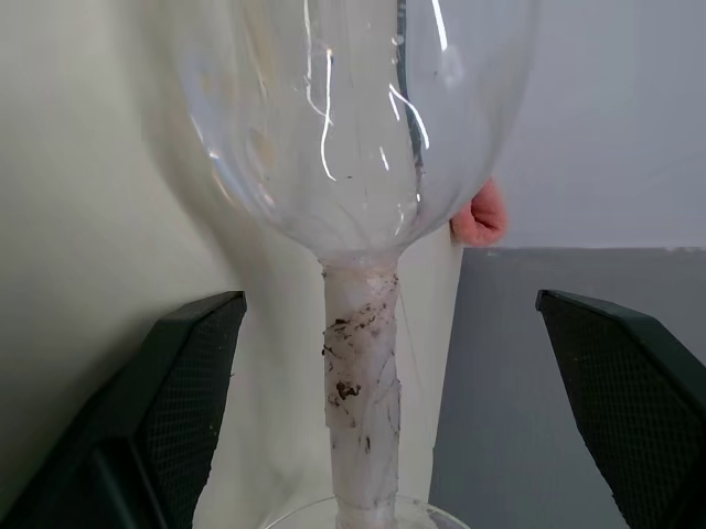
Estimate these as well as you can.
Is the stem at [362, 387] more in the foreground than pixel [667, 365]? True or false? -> False
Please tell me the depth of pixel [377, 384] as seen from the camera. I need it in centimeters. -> ~9.4 centimeters
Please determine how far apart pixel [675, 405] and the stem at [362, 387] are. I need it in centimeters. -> ~5.4 centimeters
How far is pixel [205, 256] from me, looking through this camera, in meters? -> ~0.102 meters
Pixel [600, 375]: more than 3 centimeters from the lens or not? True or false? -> True
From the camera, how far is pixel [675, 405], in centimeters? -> ~6.0 centimeters
